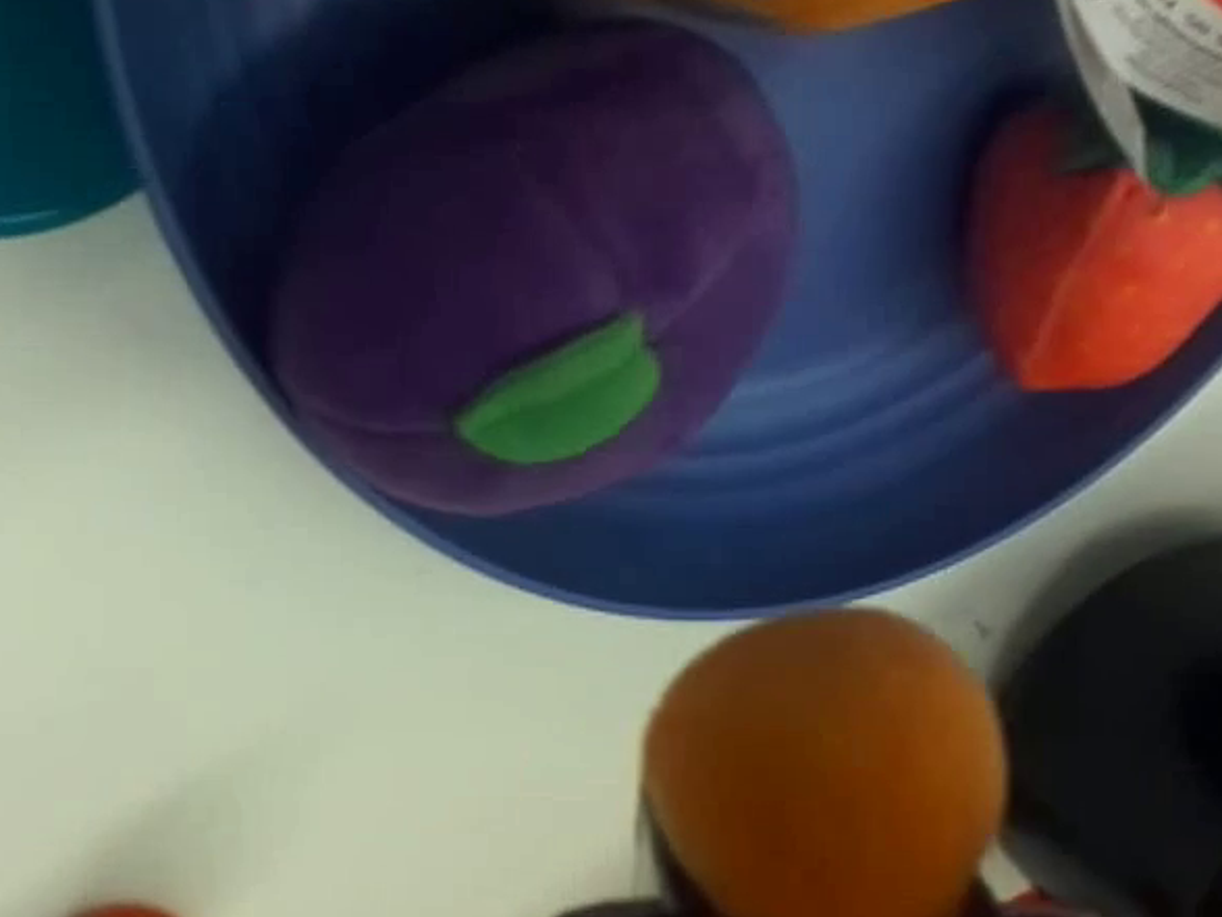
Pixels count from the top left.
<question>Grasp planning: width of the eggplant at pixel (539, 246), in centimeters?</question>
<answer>about 8.2 centimeters</answer>
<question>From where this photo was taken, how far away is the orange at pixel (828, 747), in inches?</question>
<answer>about 5.5 inches</answer>
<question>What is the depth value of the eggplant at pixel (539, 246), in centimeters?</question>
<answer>about 21.2 centimeters</answer>
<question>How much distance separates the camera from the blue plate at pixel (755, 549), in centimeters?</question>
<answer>about 31.2 centimeters</answer>
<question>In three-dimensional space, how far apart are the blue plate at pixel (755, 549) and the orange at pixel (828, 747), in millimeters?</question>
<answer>about 177 millimeters</answer>
